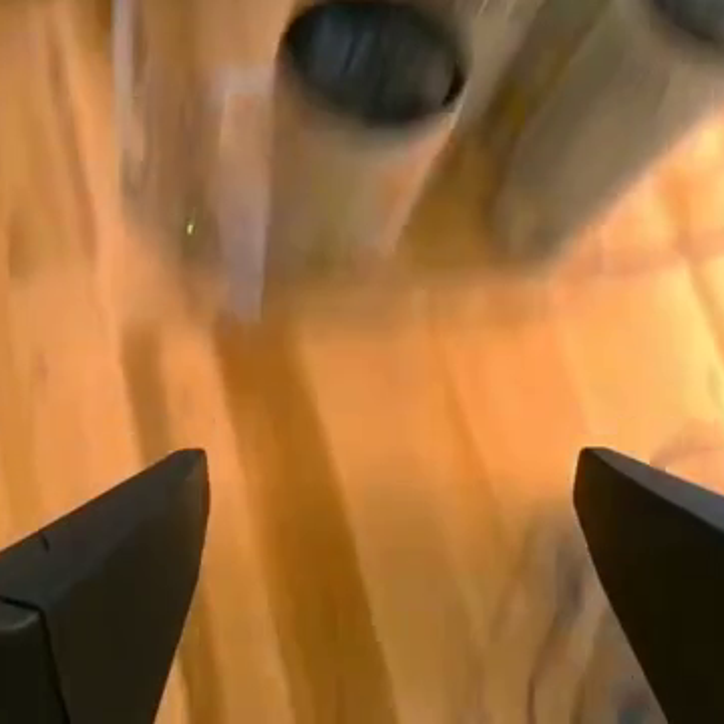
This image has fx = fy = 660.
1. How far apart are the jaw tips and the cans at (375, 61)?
About 21.6 centimetres
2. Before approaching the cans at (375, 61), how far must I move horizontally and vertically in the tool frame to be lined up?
Right: 0.3 centimetres, up: 7.8 centimetres
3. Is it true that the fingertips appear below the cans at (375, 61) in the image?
Yes
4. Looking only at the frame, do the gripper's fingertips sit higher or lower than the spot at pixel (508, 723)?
Higher
